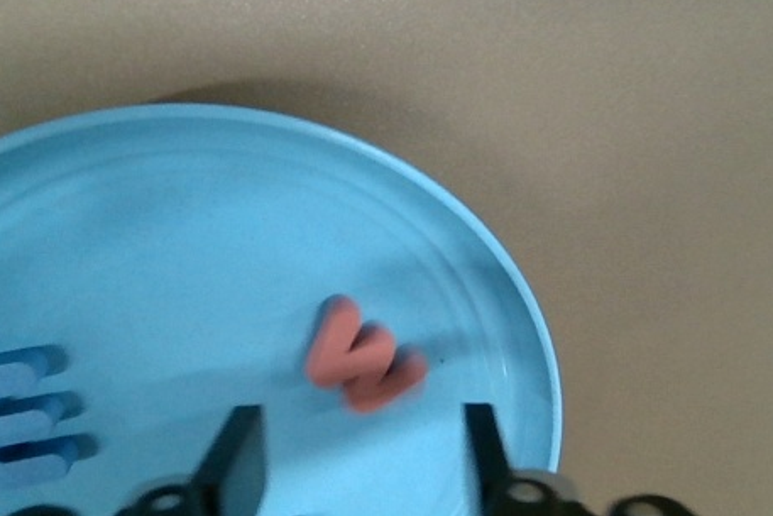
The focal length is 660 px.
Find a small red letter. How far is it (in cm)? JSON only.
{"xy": [359, 361], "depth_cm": 18.4}
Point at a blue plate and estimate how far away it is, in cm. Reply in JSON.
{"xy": [166, 244], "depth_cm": 17.0}
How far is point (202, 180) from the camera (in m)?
0.17
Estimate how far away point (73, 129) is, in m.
0.14
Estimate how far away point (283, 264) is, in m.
0.18
